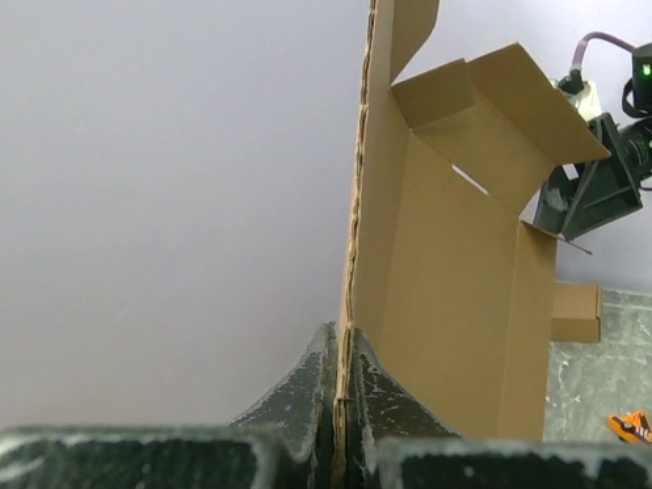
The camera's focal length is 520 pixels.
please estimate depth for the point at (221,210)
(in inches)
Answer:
About 30.0 inches.
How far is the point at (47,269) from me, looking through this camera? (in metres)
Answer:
Estimated at 0.598 metres.
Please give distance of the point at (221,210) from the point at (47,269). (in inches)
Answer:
Close to 9.7 inches.
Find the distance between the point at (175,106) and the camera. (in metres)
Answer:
That's 0.686 metres.
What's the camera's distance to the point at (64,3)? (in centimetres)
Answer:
It's roughly 57.9 centimetres from the lens.
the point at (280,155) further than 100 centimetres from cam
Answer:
Nope
